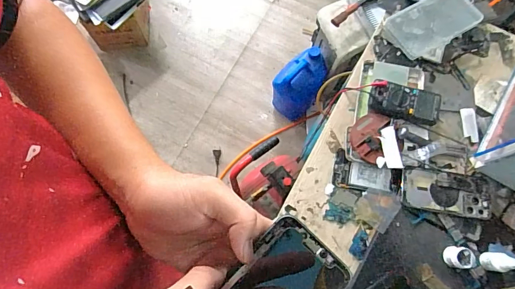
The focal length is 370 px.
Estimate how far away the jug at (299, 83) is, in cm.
139.8
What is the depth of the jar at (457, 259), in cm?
62.6
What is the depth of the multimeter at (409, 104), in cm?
70.5
